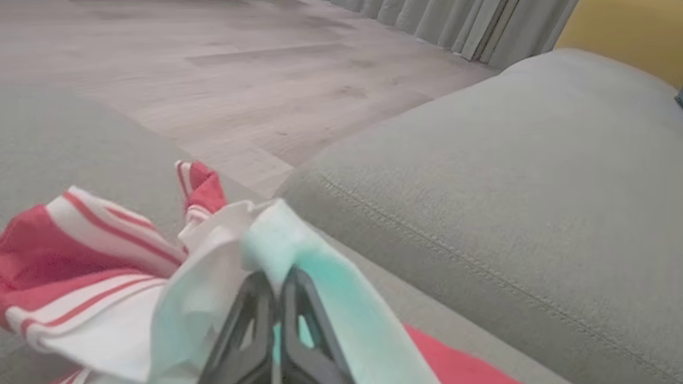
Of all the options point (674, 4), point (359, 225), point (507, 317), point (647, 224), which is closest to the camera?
point (507, 317)

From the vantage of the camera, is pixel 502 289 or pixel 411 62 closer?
pixel 502 289

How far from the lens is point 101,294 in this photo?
16.7 cm

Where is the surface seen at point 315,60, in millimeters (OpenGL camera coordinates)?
(-124, 586, -2311)

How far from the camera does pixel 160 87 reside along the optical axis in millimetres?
1490

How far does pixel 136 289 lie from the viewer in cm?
17.2

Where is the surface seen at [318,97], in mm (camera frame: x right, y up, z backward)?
(-89, 344, -1862)

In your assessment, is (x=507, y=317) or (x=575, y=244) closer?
(x=507, y=317)

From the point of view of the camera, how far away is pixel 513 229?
510mm

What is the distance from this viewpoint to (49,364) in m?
0.18

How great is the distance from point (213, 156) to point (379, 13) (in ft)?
9.47

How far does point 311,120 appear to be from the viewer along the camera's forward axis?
1631 millimetres

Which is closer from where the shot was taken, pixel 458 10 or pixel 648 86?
pixel 648 86

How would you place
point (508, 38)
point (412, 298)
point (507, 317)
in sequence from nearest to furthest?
point (412, 298)
point (507, 317)
point (508, 38)

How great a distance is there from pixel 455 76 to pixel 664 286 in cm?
249.9

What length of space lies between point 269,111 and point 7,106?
1.23 m

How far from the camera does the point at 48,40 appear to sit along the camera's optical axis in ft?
5.07

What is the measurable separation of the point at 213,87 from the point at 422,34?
2.37m

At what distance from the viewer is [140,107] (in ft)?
4.36

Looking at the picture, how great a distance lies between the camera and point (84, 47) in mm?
1582

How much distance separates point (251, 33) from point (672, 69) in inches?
72.22

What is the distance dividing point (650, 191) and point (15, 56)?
5.066 feet

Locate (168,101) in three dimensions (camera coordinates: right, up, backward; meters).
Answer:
(-0.504, 0.267, -1.427)
